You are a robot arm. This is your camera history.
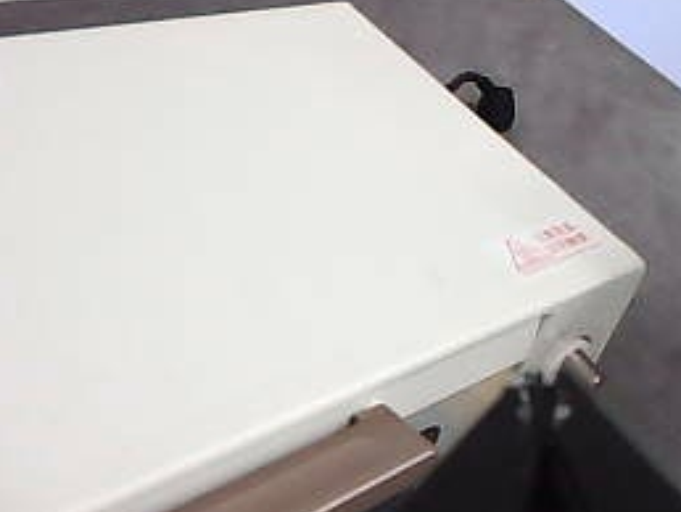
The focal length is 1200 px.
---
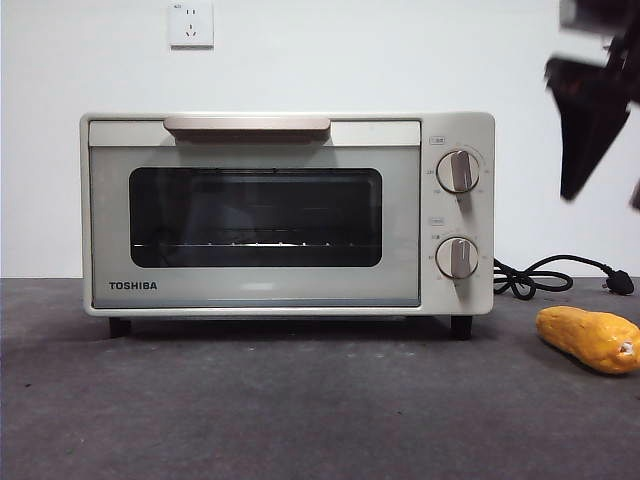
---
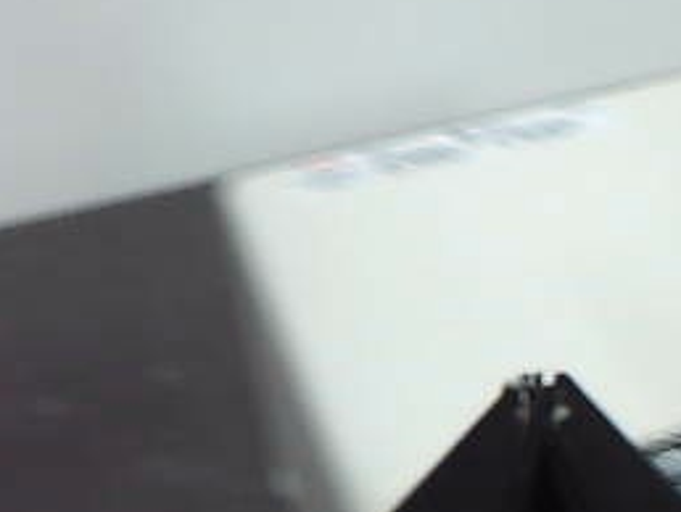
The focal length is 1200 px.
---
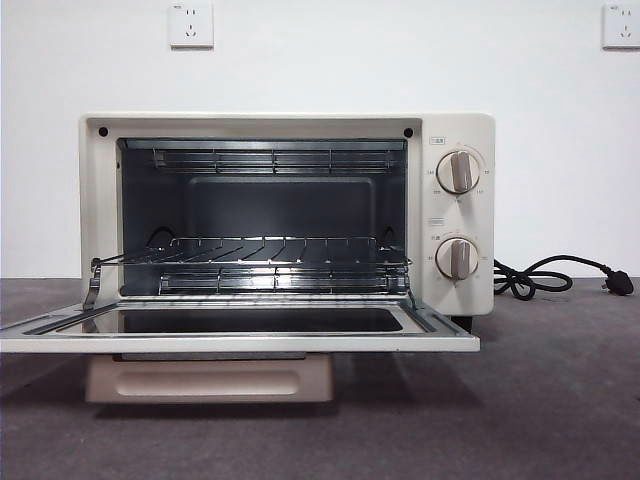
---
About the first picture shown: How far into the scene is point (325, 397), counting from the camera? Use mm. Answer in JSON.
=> {"estimate_mm": 370}
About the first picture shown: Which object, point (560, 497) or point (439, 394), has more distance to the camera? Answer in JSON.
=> {"estimate": "point (439, 394)"}
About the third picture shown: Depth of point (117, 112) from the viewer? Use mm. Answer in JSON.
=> {"estimate_mm": 839}
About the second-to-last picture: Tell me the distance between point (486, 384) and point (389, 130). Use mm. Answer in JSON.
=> {"estimate_mm": 515}
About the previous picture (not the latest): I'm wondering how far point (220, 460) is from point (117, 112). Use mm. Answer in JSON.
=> {"estimate_mm": 280}
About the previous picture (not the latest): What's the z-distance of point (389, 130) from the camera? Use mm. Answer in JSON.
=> {"estimate_mm": 900}
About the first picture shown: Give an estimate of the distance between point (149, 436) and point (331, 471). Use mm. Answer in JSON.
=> {"estimate_mm": 55}
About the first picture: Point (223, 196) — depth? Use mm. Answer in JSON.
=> {"estimate_mm": 428}
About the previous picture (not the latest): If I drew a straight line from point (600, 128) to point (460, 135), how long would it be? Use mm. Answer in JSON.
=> {"estimate_mm": 62}
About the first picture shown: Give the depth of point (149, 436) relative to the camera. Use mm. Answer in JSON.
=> {"estimate_mm": 341}
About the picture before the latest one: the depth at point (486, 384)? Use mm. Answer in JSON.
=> {"estimate_mm": 404}
